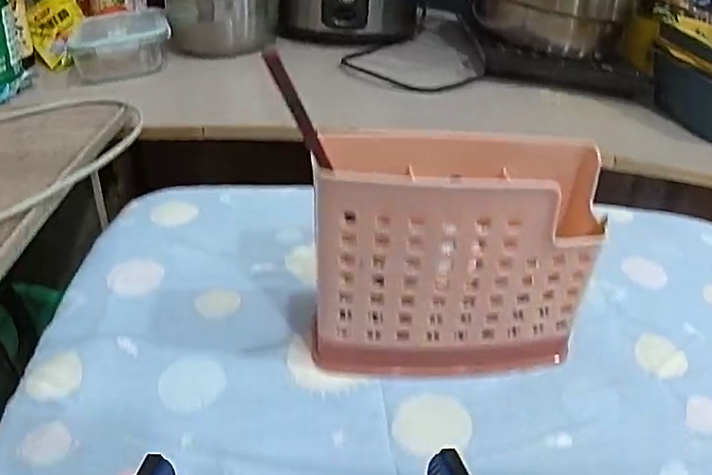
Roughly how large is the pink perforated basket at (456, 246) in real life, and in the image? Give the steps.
Physical size ~ 15.6 cm
Edges: (458, 373), (459, 135)
Apparent size = sqrt((459 - 458)**2 + (373 - 135)**2) = 238 px
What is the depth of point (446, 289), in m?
0.34
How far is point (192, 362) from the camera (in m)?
0.39
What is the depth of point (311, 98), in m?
0.67
